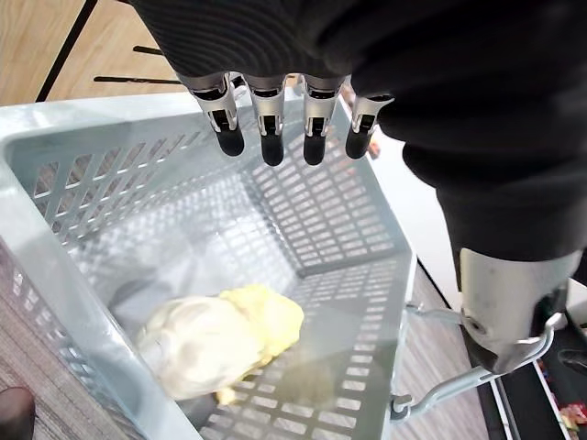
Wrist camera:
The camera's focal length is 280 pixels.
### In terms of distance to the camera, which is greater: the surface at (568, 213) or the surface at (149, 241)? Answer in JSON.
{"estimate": "surface at (149, 241)"}

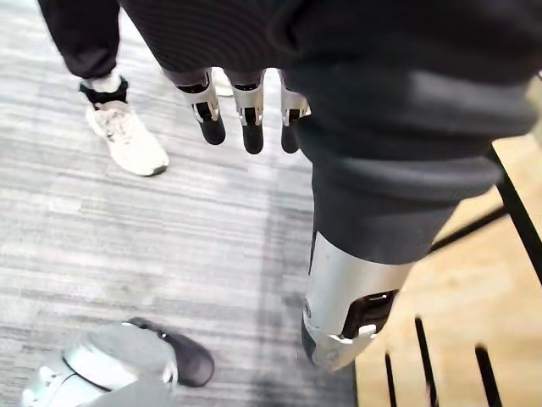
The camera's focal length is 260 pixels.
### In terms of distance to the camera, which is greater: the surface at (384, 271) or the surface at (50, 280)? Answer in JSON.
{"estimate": "surface at (50, 280)"}

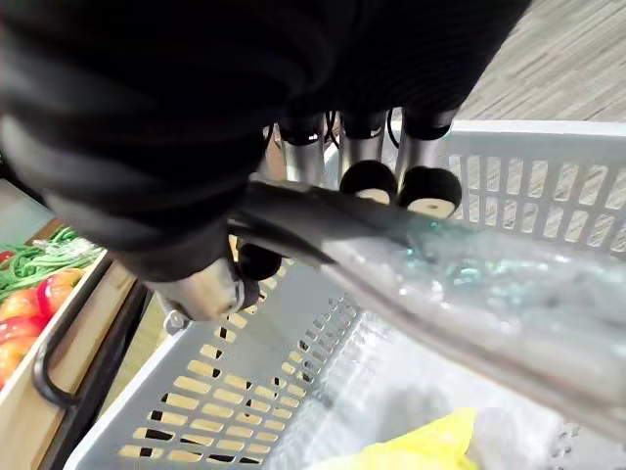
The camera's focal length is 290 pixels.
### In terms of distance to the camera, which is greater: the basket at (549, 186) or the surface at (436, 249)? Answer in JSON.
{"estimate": "basket at (549, 186)"}

